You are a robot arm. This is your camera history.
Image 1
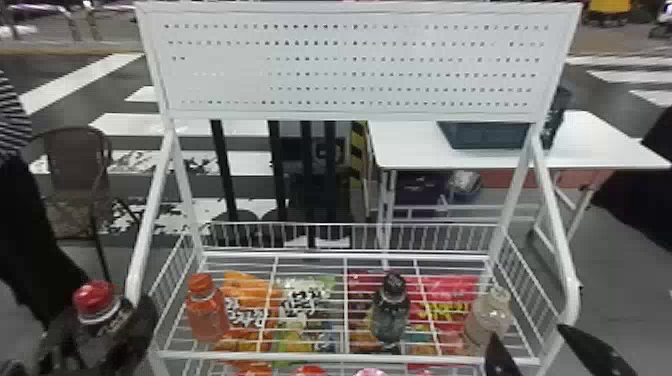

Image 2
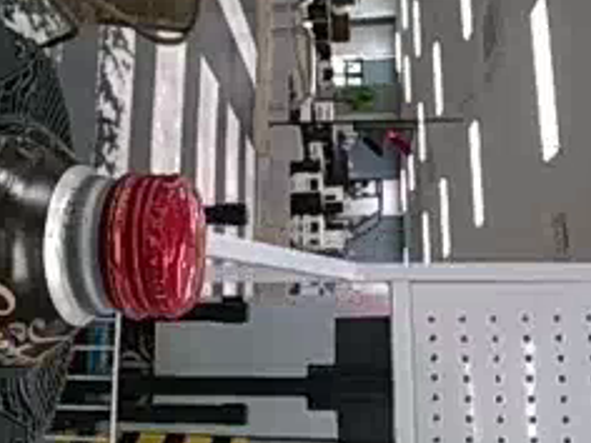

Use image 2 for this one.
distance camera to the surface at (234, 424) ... 1.60 meters.
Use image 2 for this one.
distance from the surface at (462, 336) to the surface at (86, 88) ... 2.51 meters.
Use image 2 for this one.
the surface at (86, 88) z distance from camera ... 2.56 meters.
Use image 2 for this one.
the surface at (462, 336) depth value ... 0.45 meters.
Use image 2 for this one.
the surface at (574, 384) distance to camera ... 0.43 meters.
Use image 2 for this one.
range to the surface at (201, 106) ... 4.53 meters.
